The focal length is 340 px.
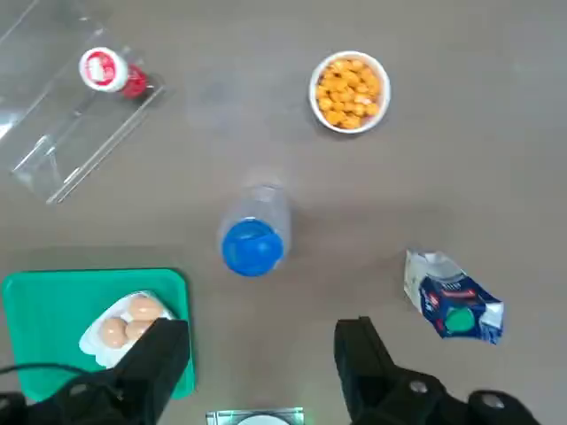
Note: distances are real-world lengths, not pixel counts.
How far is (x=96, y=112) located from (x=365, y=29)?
0.47 m

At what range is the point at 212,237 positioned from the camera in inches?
24.33

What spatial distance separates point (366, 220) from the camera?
0.61 meters

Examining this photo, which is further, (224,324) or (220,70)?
(224,324)

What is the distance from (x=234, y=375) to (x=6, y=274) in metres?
0.47

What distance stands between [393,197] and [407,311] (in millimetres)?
221

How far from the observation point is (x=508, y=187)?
600 millimetres

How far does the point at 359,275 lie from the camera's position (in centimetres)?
63.3

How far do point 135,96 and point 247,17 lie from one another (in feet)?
0.74

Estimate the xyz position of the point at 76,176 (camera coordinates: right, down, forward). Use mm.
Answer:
(-367, -69, 596)

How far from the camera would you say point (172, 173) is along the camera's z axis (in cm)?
59.5

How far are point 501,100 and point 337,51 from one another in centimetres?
28.9

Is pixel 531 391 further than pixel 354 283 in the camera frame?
Yes

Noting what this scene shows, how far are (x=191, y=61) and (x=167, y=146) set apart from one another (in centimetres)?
14.5

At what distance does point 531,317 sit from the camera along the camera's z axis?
25.59 inches

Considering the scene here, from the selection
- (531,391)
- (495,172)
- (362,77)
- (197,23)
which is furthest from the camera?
(531,391)

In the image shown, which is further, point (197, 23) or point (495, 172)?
point (495, 172)

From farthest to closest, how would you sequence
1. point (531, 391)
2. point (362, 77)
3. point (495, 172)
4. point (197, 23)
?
point (531, 391) → point (495, 172) → point (197, 23) → point (362, 77)

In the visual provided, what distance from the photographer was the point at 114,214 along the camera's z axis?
609 millimetres

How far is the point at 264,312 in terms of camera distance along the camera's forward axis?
0.65 m

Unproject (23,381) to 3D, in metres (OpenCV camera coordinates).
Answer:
(-0.513, 0.322, 0.664)

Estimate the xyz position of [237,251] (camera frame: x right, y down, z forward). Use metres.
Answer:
(-0.051, 0.037, 0.364)

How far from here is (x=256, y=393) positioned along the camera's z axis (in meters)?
0.68
